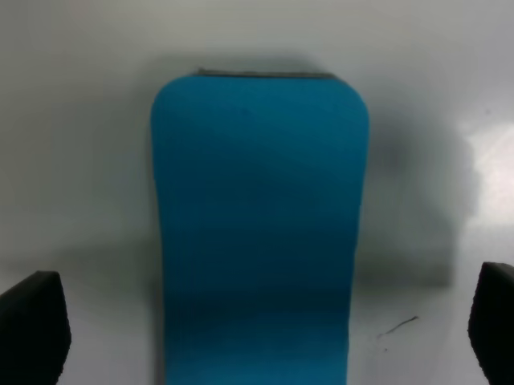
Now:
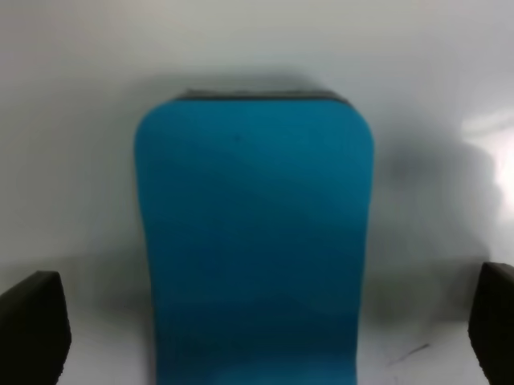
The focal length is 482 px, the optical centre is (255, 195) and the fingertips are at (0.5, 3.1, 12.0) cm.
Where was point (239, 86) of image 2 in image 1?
[247, 66]
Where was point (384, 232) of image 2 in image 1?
[373, 218]
